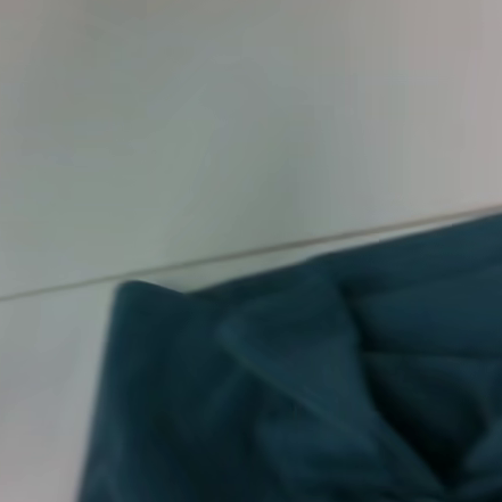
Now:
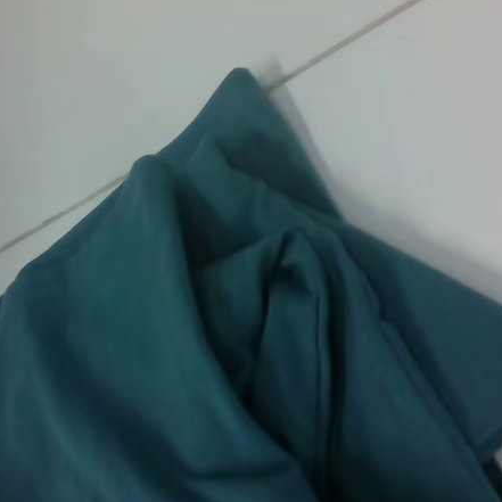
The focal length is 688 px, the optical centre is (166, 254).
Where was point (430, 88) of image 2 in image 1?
out of view
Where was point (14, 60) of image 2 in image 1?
[331, 62]
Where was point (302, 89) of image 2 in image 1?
out of view
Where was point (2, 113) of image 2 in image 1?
[308, 112]
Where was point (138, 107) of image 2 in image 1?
[487, 149]
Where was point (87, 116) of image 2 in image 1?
[416, 142]
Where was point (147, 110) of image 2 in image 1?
[499, 156]
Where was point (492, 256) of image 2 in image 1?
out of view
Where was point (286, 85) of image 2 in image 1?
out of view
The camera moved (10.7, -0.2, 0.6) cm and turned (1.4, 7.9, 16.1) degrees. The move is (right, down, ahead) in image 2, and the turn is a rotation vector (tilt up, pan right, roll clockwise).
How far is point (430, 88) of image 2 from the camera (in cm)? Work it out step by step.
Match in image 1: out of view, so can't triangulate
Depth by eye ≈ 26.0 cm
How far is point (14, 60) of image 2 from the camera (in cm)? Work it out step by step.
Match in image 1: (331, 62)
Lens distortion: small
With the camera's turn undone = (331, 62) rotated by (-1.4, -7.9, -16.1) degrees = (178, 59)
Parallax in x = 178 - 14 = 164 px
Pixels from centre = 178 - 166 = 12 px
Depth = (focal length * move right - pixels from centre * move ahead) / parallax = (688 * 10.7 - 12 * 0.6) / 164 = (7361.6 - 7.2) / 164 = 7354.4 / 164 = 44.8 cm
